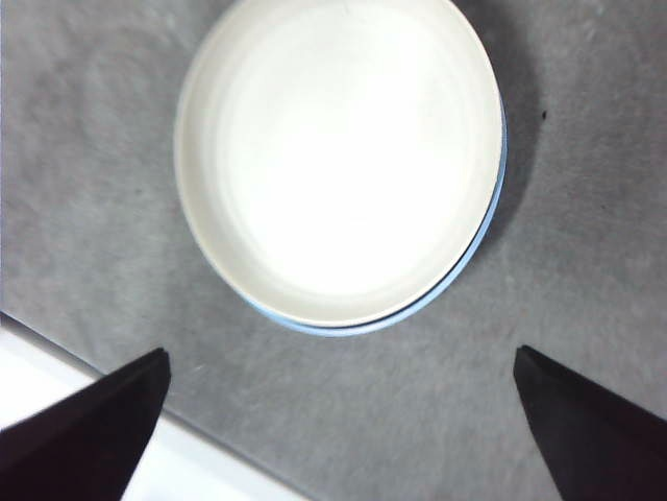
How far is the white plate located at x=339, y=148 from where the fingertips are? Tell me briefly. Answer: Roughly 7.5 in.
